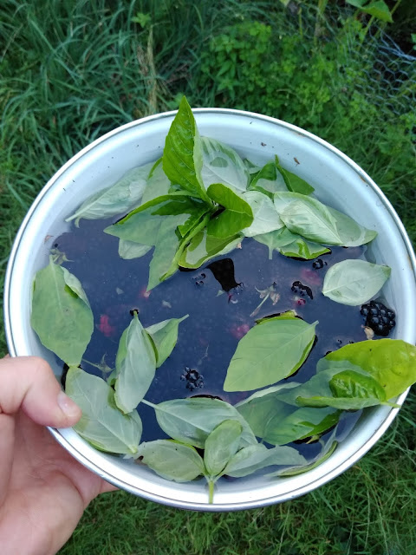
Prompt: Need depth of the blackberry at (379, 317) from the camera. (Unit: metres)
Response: 0.456

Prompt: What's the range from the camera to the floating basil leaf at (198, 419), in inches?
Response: 17.1

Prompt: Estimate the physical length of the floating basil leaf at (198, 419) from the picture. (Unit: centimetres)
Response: 5.9

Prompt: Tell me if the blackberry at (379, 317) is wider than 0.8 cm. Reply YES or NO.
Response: YES.

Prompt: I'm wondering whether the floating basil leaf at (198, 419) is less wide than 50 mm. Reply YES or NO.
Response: YES.

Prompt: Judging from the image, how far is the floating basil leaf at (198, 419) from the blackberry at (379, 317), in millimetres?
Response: 117

